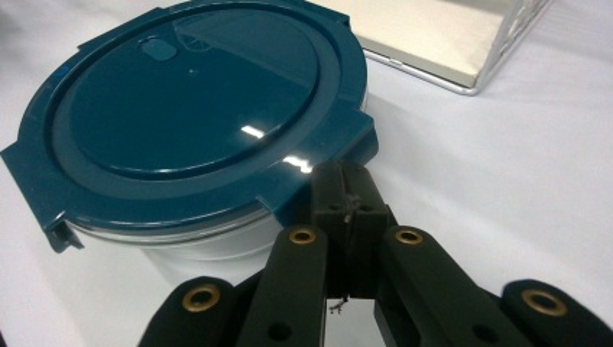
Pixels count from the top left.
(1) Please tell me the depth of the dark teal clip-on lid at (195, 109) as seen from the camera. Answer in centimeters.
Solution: It's roughly 12.8 centimeters from the lens.
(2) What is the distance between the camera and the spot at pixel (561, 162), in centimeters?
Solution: 17.1 centimeters.
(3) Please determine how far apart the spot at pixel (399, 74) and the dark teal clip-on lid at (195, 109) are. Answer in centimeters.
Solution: Looks like 15.8 centimeters.
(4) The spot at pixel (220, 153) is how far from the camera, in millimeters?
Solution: Roughly 104 millimeters.
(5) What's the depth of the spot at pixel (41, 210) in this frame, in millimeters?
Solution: 97 millimeters.
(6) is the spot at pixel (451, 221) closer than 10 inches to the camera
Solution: yep
